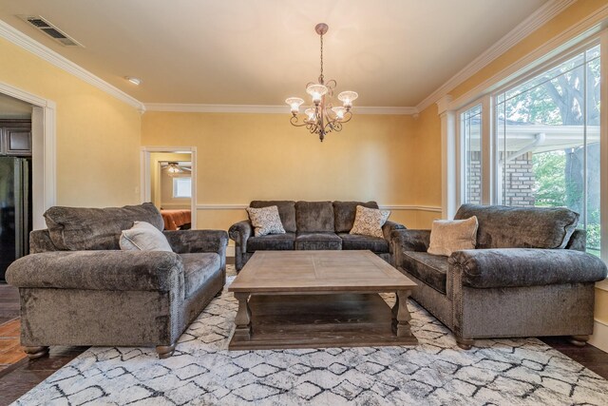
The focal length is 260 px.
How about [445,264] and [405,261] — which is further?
[405,261]

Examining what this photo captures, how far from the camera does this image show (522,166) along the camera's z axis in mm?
2611

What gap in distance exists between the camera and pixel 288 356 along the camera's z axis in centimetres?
167

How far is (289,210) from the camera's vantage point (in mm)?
4238

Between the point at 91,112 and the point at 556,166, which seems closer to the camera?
the point at 556,166

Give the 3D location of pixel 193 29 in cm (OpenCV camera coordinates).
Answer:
(-103, -160, 239)

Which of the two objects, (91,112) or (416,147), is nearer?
(91,112)

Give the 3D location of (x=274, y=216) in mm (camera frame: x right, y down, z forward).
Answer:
(-459, 204, 3945)

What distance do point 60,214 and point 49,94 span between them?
6.32 ft

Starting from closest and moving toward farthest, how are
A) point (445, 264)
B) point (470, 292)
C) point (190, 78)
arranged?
point (470, 292), point (445, 264), point (190, 78)

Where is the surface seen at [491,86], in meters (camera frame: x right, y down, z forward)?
(2.04, -1.27, 2.80)

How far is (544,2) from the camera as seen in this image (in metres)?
2.07

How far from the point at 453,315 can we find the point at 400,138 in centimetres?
351

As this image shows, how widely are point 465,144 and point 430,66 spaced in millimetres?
1142

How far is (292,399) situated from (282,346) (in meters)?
0.43

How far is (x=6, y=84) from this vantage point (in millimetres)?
2385

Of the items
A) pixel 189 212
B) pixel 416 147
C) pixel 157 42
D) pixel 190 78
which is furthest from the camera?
pixel 189 212

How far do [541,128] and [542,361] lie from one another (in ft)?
6.54

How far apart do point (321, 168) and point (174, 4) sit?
9.91ft

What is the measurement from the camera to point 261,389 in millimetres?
1383

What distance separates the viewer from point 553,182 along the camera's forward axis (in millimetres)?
2273

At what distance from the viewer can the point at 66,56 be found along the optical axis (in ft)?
9.48

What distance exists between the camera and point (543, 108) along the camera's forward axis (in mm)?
2381
